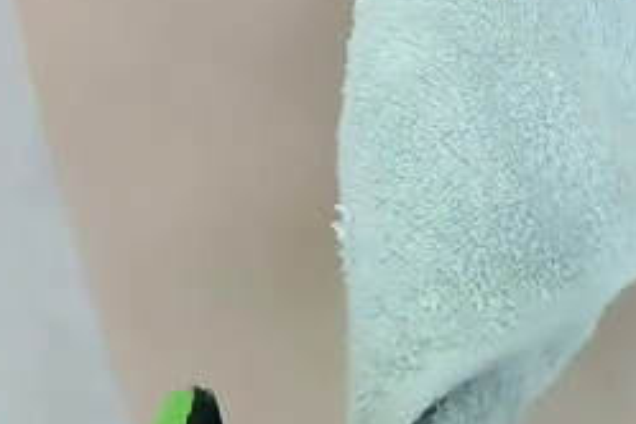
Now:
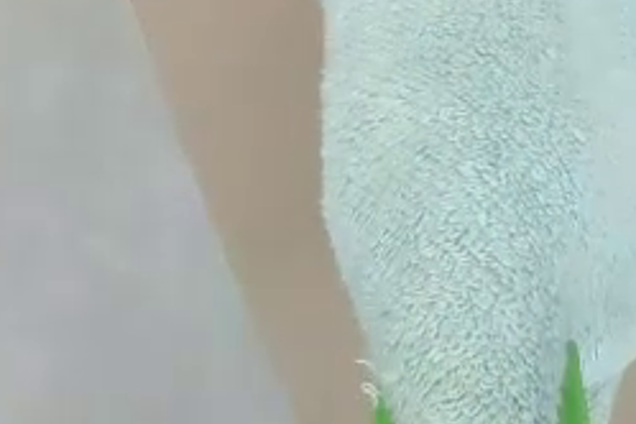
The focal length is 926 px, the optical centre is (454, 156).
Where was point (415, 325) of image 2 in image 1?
moved
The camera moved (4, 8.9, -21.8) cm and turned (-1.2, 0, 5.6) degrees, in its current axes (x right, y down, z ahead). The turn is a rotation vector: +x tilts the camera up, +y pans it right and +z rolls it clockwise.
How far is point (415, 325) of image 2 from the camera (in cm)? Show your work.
In image 1: it moved, so can't triangulate
Depth ≈ 12.7 cm
